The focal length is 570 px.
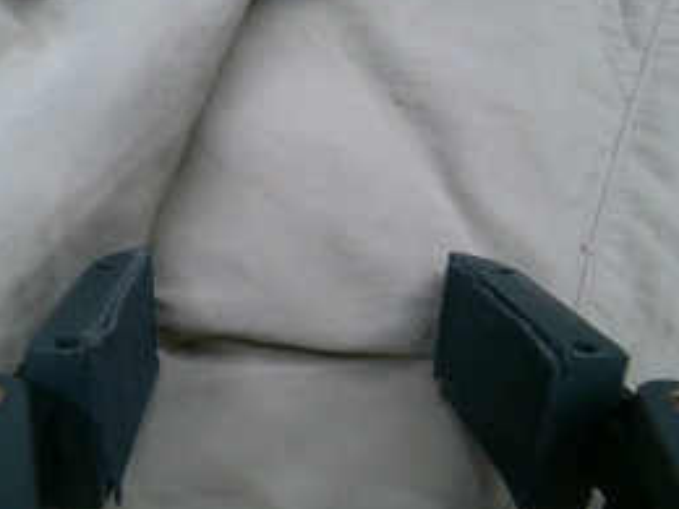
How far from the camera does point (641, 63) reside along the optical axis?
0.15m

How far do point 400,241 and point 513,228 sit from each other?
0.070 feet

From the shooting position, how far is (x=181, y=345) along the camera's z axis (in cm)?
9.4

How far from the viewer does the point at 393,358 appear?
3.82 inches

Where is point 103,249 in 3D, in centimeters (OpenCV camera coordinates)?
(-4.3, -0.1, 9.9)

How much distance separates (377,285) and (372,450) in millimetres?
28

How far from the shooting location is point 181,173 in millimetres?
114

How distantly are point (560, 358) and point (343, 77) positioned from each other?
3.44 inches

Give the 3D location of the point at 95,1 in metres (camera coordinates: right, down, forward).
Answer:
(-0.058, -0.060, 0.130)

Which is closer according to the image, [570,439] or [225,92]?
[570,439]

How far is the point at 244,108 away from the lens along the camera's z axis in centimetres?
12.5

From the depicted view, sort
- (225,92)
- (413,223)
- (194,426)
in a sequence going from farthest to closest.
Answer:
1. (225,92)
2. (413,223)
3. (194,426)

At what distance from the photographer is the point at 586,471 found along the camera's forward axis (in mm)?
73

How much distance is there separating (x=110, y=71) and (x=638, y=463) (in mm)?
108

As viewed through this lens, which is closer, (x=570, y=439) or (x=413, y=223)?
(x=570, y=439)

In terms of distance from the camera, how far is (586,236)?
0.368 feet

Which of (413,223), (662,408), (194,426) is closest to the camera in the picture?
(662,408)

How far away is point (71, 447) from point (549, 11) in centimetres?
15.8

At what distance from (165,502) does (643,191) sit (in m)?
0.11

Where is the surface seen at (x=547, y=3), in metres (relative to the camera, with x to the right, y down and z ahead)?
(0.055, -0.068, 0.166)

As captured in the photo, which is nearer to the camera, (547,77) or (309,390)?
(309,390)

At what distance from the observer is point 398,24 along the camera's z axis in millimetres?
144

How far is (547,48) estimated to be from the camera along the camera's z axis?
0.15 m
